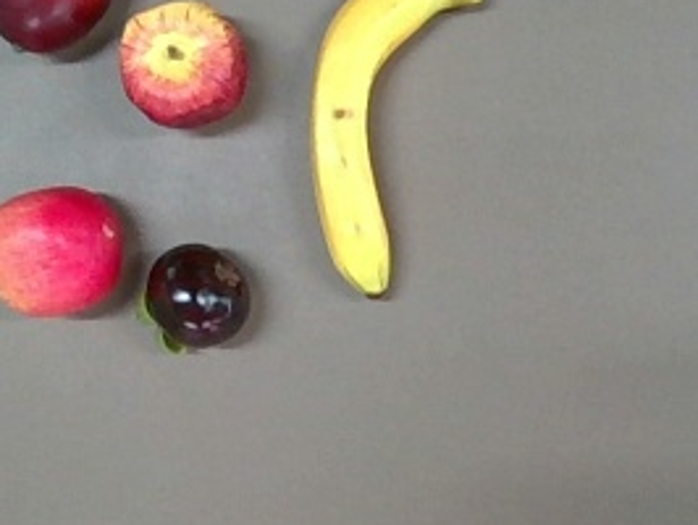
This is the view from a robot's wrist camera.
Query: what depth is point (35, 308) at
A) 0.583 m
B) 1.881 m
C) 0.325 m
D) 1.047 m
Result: A)
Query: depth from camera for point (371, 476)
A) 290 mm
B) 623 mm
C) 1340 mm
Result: B)
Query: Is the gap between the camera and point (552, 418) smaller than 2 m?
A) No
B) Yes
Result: B)
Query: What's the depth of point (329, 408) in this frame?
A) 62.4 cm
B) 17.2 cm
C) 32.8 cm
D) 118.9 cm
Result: A)
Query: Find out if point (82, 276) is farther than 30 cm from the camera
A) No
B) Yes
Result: B)
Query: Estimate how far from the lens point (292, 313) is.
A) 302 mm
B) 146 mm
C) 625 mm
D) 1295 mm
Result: C)
